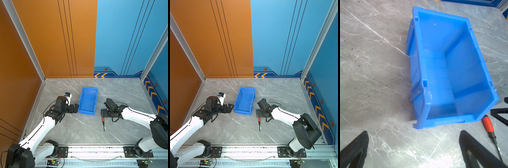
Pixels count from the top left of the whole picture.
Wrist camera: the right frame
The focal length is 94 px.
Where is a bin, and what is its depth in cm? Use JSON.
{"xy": [432, 36], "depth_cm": 27.3}
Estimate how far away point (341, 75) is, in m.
0.23
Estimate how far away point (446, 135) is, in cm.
24.5
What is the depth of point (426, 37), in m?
0.28
